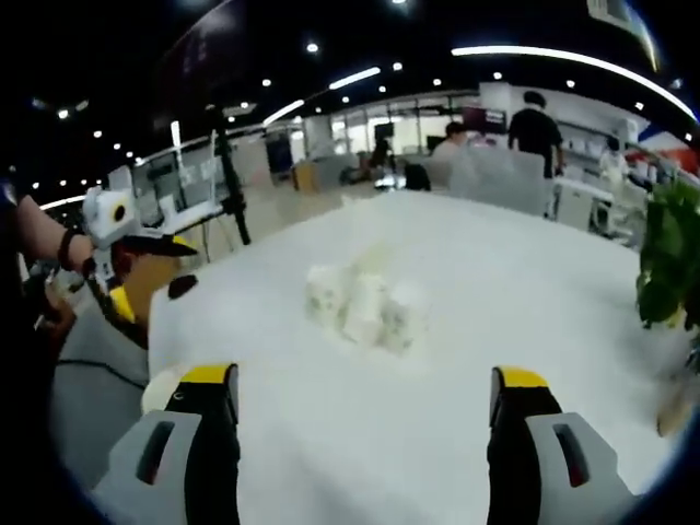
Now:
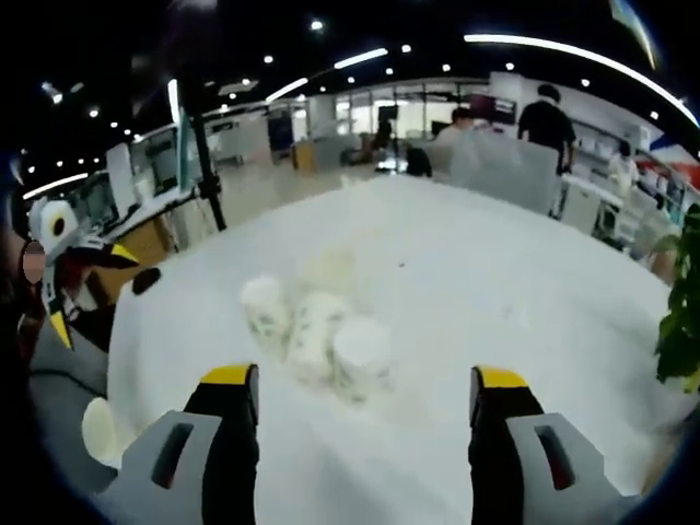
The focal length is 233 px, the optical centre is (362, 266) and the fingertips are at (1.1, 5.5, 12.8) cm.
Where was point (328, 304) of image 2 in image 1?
[375, 281]
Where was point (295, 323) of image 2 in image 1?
[351, 296]
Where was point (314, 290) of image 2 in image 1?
[362, 273]
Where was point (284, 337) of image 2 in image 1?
[341, 310]
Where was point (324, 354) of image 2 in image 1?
[378, 317]
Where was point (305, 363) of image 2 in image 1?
[363, 324]
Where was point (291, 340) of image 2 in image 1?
[349, 310]
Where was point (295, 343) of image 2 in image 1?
[354, 311]
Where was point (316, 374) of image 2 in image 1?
[371, 334]
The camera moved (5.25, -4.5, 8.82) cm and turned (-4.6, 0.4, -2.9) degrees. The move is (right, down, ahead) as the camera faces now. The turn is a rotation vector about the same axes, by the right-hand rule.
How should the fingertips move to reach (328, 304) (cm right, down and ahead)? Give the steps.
Match in image 1: (375, 281)
Lens distortion: small
Corrected for the turn = (375, 281) rotated by (4.6, -0.4, 2.9) degrees = (373, 263)
Shift in x = 373 - 328 = 45 px
Pixels from centre = 373 - 362 = 11 px
Depth = (focal length * move right - pixels from centre * move ahead) / shift = (233 * 5.25 - 11 * 8.82) / 45 = (1223.25 - 97.02) / 45 = 1126.23 / 45 = 25.0 cm
Right of the camera = (x - centre x) * depth / focal length = (328 - 362) * 25.0 / 233 = -3.6 cm
Down from the camera = (y - centre y) * depth / focal length = (304 - 266) * 25.0 / 233 = 4.1 cm
Offset = (right, down, depth) - fingertips = (-3.6, 4.1, 25.0) - (1.1, 5.5, 12.8) = (-4.7, -1.4, 12.2) cm
Would closing now pinch that exact spot? no
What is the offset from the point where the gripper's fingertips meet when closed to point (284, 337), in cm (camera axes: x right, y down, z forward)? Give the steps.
Match in image 1: (341, 310)
Lens distortion: too large to triangulate
Estimated depth ≈ 24.9 cm
Right of the camera ≈ -8.9 cm
Down from the camera ≈ 8.2 cm
Offset = (right, down, depth) - fingertips = (-8.9, 8.2, 24.9) - (1.1, 5.5, 12.8) = (-10.0, 2.7, 12.1) cm
Would closing now pinch that exact spot? no
